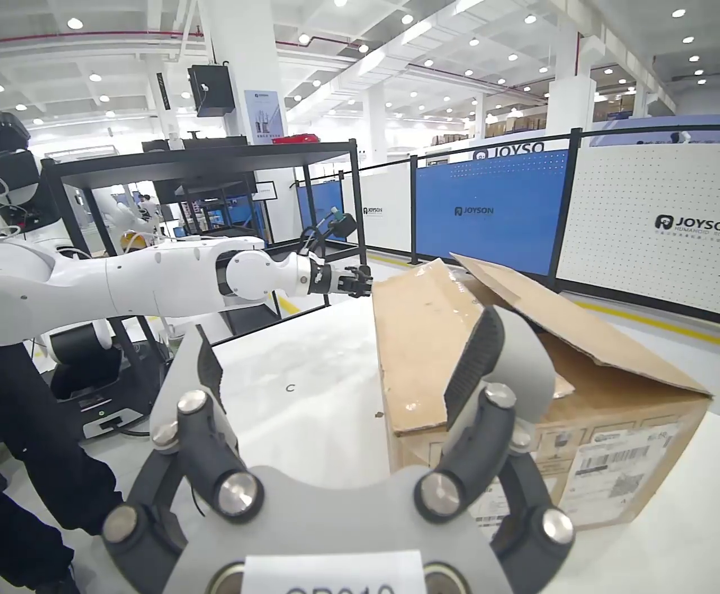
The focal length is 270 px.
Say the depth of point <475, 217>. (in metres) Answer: I'd estimate 2.57 meters.
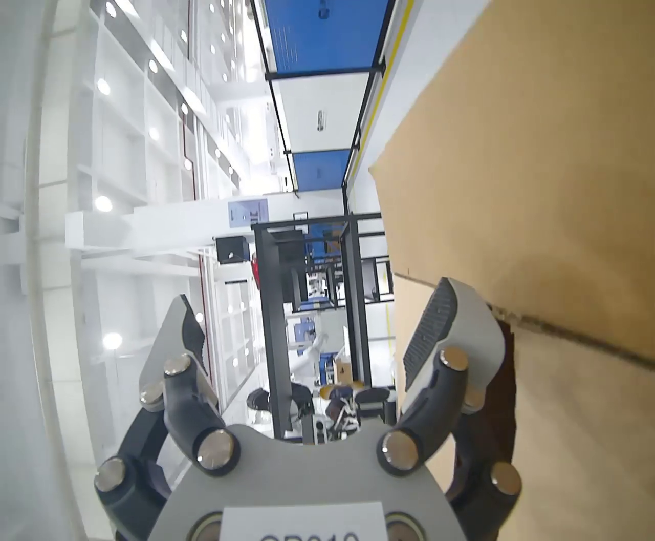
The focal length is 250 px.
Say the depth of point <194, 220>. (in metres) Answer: I'd estimate 4.14 meters.
